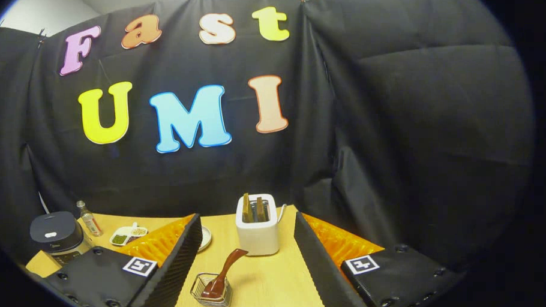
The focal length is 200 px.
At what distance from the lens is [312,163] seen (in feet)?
3.426

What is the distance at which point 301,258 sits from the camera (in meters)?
0.523

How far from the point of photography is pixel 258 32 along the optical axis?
0.849 meters

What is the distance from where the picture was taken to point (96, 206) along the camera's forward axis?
692 mm

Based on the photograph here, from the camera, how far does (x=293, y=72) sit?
0.951 m

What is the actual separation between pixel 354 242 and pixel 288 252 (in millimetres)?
558

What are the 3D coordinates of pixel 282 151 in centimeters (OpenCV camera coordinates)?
(4.9, -1.2, 100.2)

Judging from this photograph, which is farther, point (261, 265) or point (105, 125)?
point (105, 125)

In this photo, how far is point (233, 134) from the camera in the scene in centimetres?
89.8

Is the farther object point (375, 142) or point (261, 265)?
point (375, 142)

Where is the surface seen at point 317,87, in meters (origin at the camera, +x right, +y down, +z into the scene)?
(0.255, -0.400, 0.978)

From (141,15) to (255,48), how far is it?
0.717 m

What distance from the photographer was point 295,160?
1.038m

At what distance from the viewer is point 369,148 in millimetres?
814

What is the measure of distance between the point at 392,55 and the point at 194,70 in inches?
34.41

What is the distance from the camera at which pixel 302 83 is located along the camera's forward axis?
96.8 centimetres

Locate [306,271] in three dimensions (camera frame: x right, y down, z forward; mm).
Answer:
(114, 398, 459)

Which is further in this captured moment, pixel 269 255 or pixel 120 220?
pixel 120 220

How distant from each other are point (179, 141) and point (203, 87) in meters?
0.313

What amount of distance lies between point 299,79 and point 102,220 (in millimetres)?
1394

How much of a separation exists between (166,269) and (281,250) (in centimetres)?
60.0
